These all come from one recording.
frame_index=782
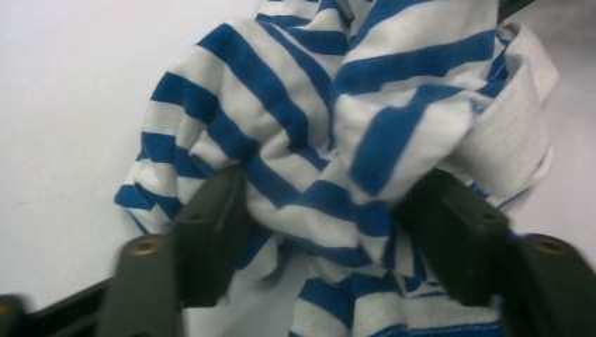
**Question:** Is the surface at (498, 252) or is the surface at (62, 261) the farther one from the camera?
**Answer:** the surface at (62, 261)

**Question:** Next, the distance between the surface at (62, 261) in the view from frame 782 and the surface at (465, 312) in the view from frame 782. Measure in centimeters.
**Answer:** 13.6 cm

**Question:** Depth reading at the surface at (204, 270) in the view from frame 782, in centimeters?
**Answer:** 6.9 cm

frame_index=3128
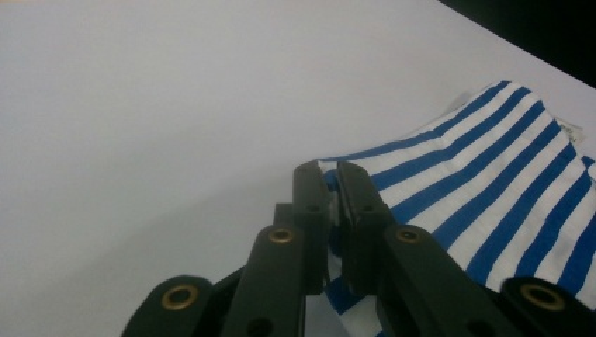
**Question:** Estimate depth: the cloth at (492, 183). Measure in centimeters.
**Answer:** 20.8 cm

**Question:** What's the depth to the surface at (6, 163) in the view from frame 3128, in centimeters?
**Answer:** 14.2 cm

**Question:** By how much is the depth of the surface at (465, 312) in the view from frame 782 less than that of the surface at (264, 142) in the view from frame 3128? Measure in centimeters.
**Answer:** 10.6 cm

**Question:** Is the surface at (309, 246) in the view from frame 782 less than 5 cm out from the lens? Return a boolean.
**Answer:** false

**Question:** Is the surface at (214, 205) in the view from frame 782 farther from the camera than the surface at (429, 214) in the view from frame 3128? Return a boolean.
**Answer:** false

